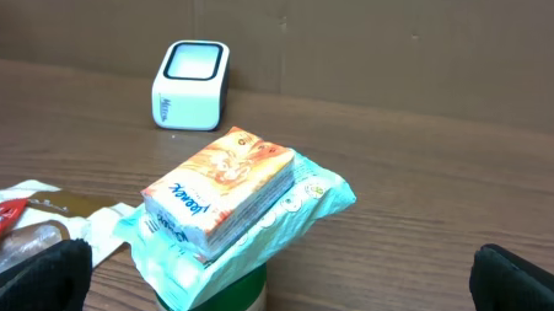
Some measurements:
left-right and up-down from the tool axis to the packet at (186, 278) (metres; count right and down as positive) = -0.047, 0.081
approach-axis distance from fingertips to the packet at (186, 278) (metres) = 0.071
